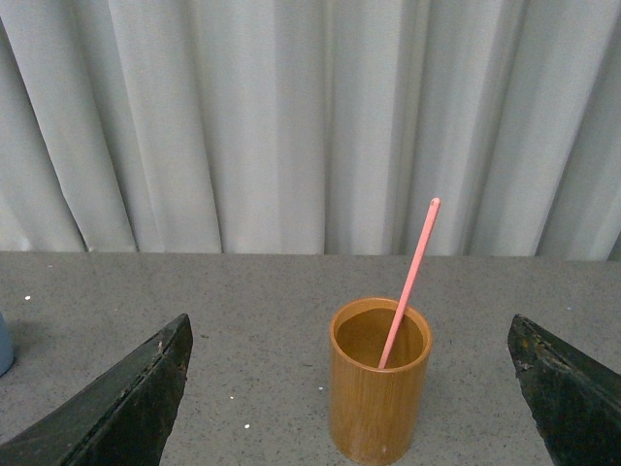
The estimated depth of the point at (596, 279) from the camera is 57.8 cm.
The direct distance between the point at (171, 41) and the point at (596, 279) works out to 68.5 cm.
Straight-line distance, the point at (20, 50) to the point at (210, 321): 40.7 cm.
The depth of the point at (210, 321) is 50.0 cm.
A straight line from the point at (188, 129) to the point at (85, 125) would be 14.5 cm long.
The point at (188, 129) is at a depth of 53.1 cm.
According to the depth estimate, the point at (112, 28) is 48.7 cm from the camera.
